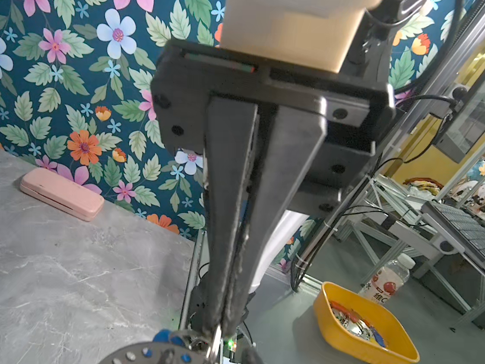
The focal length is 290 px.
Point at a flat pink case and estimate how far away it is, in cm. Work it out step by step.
Location: (62, 194)
Endpoints: (24, 174), (99, 211)
Size in pixels = sqrt((99 - 24)**2 + (211 - 174)**2) = 84 px
Physical size ~ 17.0 cm
Depth = focal length * physical size / size in pixels = 290 * 17.0 / 84 = 58.7 cm
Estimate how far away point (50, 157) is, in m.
0.763
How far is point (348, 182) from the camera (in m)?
0.149
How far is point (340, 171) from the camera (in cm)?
14.4
